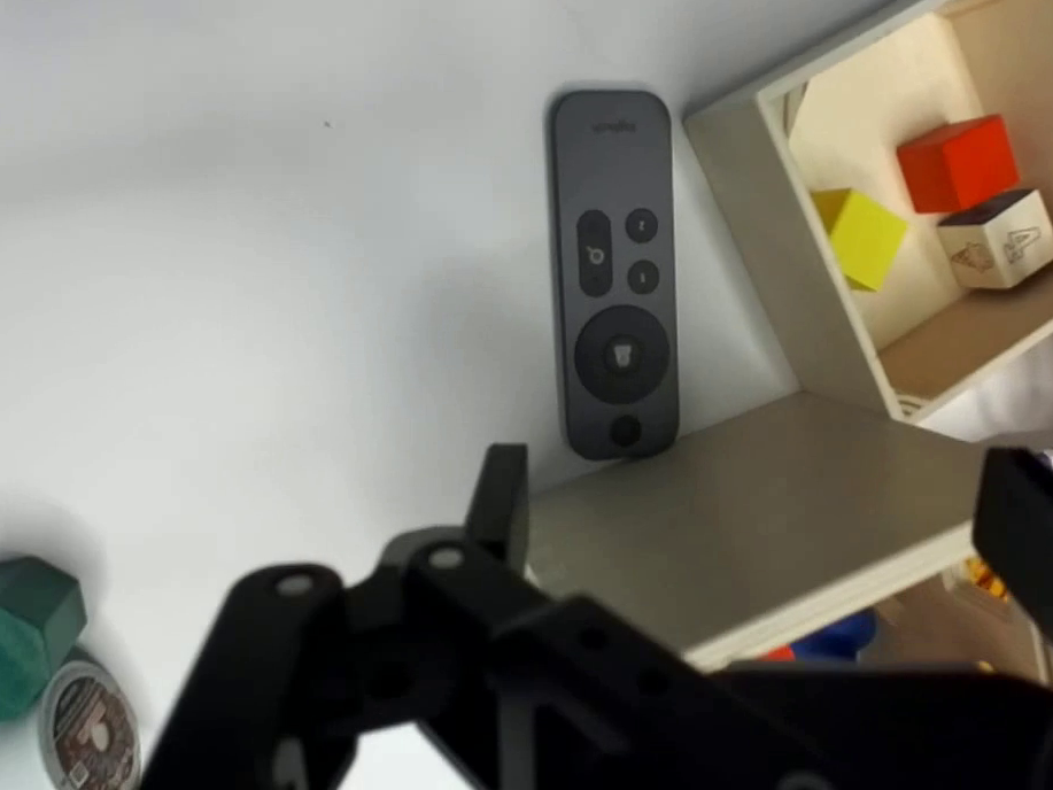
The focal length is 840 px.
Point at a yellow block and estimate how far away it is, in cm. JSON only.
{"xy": [864, 238], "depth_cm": 32.2}
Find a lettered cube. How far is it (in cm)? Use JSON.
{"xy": [999, 238], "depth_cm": 33.9}
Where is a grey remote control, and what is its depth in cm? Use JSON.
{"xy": [617, 273], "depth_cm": 32.0}
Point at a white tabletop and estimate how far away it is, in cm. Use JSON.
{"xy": [193, 307], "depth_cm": 28.7}
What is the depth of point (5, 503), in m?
0.281
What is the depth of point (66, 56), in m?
0.265
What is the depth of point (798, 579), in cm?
21.0
